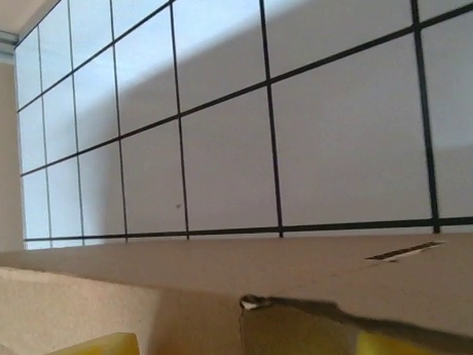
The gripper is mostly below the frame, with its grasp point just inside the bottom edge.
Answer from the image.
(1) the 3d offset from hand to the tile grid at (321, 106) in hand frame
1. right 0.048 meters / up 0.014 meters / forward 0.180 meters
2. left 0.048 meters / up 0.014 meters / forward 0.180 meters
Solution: 1.
